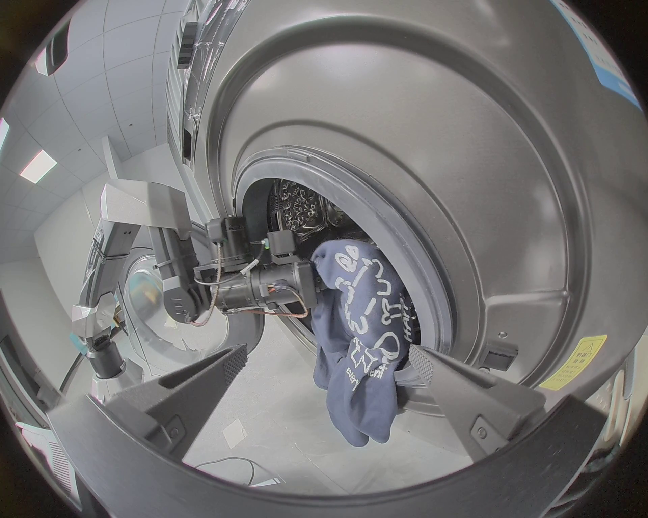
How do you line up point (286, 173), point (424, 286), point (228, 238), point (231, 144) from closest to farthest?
point (424, 286) < point (286, 173) < point (231, 144) < point (228, 238)

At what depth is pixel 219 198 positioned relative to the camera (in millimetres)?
268

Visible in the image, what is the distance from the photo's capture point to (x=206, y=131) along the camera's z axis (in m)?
0.15

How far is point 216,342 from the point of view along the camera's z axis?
0.40 meters

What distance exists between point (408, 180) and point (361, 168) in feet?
0.08

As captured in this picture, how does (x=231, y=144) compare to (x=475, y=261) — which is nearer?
(x=475, y=261)

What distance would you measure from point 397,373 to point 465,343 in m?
0.11

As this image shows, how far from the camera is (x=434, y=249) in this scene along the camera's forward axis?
0.08m

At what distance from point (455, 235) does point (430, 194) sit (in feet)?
0.07

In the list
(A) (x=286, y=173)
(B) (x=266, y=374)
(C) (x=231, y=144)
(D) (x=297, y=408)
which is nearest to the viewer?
(A) (x=286, y=173)

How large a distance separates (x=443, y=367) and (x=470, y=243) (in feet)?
0.19

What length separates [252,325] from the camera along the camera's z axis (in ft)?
1.23

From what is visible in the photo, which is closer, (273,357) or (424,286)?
(424,286)

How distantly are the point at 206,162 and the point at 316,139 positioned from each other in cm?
21.0

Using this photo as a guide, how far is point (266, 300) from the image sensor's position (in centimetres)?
20.7

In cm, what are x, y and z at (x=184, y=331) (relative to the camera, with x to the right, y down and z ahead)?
(-37.8, 19.6, 37.3)

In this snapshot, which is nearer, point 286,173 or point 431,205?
point 431,205

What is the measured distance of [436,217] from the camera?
6.9 cm

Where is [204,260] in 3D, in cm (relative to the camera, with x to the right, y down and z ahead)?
(-23.8, 0.4, 30.5)

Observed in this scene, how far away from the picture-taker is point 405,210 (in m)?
0.08

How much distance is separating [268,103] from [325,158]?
2.48 inches

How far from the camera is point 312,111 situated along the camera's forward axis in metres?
0.08

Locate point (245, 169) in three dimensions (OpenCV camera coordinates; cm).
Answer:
(-7.8, -8.8, 15.2)
